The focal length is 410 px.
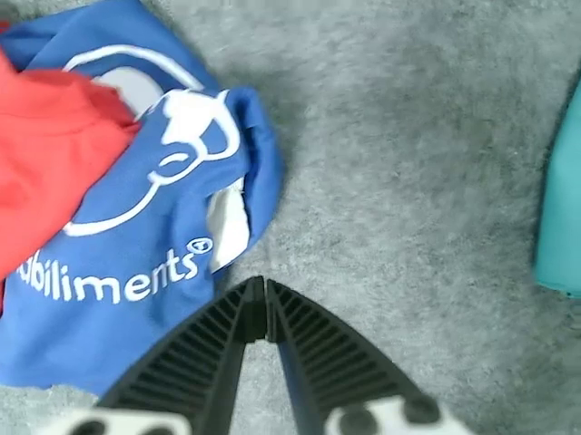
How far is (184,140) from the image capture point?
18.4cm

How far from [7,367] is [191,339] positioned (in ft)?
0.653

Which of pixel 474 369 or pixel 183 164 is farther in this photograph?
pixel 474 369

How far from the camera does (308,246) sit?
0.838 feet

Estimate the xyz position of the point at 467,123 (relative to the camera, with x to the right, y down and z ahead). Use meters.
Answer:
(0.104, -0.055, 0.239)

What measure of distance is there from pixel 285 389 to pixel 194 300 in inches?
3.52

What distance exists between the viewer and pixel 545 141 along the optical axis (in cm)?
23.5

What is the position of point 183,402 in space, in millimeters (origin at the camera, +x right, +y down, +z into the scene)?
(-21, 36, 81)

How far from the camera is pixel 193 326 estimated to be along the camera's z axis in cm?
10.4

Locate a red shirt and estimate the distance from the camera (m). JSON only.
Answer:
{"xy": [45, 154], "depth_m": 0.185}

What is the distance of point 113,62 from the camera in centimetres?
23.1

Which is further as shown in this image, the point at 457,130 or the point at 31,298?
the point at 457,130

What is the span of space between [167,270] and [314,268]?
0.089 meters

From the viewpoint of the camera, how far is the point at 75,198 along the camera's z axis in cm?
19.0

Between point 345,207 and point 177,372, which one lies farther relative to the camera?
point 345,207

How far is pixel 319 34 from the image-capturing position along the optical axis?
24.4 cm

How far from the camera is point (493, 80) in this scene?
23.5 cm

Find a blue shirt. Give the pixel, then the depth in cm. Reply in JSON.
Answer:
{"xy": [137, 235], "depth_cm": 19.4}

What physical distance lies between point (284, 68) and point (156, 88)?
77 mm
